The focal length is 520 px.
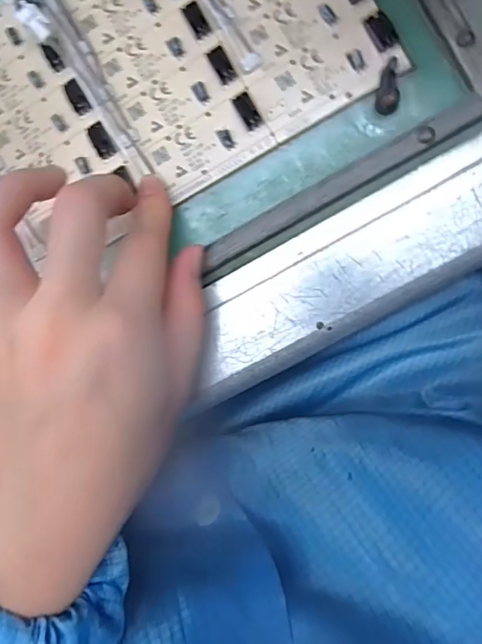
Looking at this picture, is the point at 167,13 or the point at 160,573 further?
the point at 160,573

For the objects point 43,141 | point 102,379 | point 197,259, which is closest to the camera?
point 102,379

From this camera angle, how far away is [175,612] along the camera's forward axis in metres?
0.26

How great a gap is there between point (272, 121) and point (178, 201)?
56 millimetres

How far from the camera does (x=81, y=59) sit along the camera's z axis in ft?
0.73

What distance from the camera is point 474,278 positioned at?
1.507 ft

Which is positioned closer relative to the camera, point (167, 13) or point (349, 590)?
point (167, 13)

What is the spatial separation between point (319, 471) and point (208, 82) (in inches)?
8.87

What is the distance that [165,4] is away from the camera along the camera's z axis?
22.0cm

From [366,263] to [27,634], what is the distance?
7.30 inches

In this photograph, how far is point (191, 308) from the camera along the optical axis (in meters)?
0.21

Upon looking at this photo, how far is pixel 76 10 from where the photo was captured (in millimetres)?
226

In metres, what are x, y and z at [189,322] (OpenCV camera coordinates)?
(-0.021, -0.001, 0.208)

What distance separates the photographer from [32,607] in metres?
0.19

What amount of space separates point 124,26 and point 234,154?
0.263ft

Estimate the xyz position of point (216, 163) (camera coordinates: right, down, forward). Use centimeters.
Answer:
(-1.1, -7.3, 23.1)

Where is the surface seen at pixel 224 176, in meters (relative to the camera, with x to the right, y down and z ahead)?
(-0.008, -0.067, 0.232)

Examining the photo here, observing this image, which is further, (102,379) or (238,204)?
(238,204)

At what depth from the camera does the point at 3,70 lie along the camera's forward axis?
23.3 centimetres

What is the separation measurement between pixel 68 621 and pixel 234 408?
0.27m

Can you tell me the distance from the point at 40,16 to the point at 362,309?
19.1 cm

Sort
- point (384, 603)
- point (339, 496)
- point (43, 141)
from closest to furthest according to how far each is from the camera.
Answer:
point (43, 141), point (384, 603), point (339, 496)

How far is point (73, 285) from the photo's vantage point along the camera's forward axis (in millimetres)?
173
